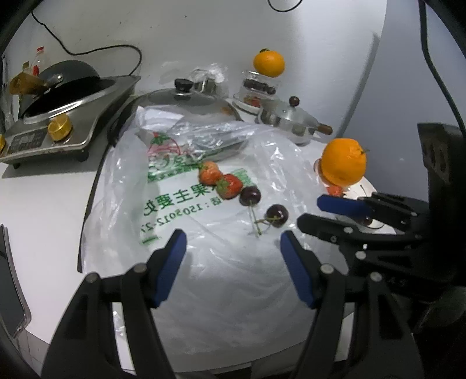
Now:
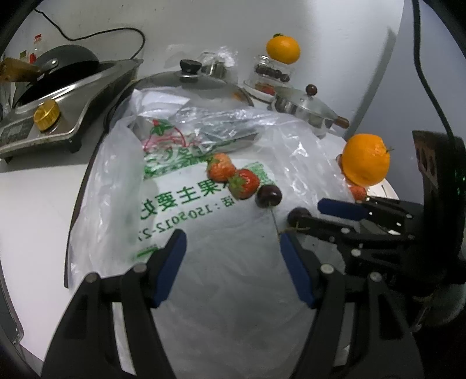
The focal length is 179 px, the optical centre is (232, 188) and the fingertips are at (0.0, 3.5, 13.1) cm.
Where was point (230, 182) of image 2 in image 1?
[217, 184]
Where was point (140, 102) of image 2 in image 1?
[143, 117]
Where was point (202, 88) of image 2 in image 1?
[194, 105]
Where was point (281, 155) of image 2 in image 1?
[262, 161]
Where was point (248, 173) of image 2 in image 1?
[232, 177]
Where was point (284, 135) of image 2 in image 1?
[262, 142]
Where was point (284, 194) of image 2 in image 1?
[264, 193]
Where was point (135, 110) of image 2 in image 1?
[139, 124]
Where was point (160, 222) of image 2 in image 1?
[159, 217]
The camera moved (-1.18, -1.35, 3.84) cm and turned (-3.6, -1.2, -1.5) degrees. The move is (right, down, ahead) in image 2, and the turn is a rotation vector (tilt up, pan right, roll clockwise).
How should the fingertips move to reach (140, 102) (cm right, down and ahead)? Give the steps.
In image 1: (143, 117)
Lens distortion: too large to triangulate
Depth ≈ 16.2 cm
Right of the camera ≈ -10.1 cm
Down from the camera ≈ -9.5 cm
From the fingertips = (right, down, depth) - fingertips = (-10.1, -9.5, 16.2) - (0.0, 3.5, 13.1) = (-10.1, -13.0, 3.1) cm
Between the fingers? no
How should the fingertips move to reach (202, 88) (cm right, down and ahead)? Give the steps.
In image 1: (194, 105)
Lens distortion: too large to triangulate
Depth ≈ 26.7 cm
Right of the camera ≈ -5.1 cm
Down from the camera ≈ -17.0 cm
From the fingertips = (right, down, depth) - fingertips = (-5.1, -17.0, 26.7) - (0.0, 3.5, 13.1) = (-5.1, -20.5, 13.6) cm
Between the fingers? no
